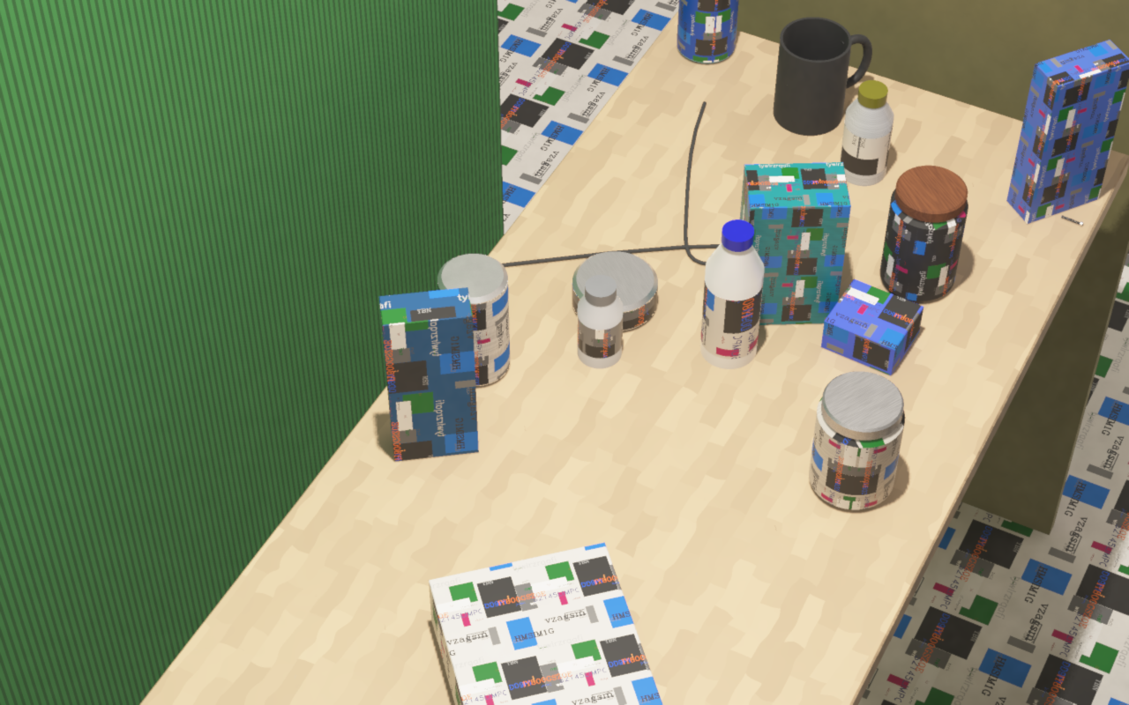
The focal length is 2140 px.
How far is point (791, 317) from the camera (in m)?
2.113
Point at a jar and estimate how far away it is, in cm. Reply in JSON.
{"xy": [856, 440], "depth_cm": 189.0}
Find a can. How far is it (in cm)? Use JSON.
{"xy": [627, 280], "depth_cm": 211.3}
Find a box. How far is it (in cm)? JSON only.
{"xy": [430, 373], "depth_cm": 191.8}
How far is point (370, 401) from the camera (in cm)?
267.6
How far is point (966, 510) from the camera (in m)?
2.919
